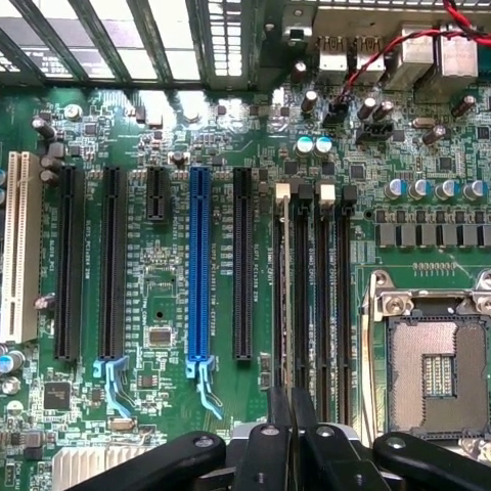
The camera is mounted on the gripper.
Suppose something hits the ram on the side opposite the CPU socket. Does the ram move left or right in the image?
Right.
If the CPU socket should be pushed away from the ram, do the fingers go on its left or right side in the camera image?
Left.
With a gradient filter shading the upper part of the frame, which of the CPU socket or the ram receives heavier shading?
The ram.
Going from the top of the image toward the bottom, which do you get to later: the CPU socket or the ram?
The CPU socket.
